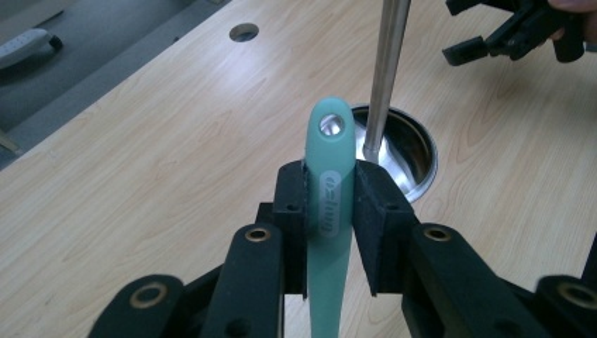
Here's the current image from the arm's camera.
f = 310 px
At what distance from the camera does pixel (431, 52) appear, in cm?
Approximately 43.1 centimetres

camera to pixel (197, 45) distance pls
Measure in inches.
Approximately 19.5 inches

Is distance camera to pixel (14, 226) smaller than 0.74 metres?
Yes

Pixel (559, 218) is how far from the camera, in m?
Approximately 0.296 metres

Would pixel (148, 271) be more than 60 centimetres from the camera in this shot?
No

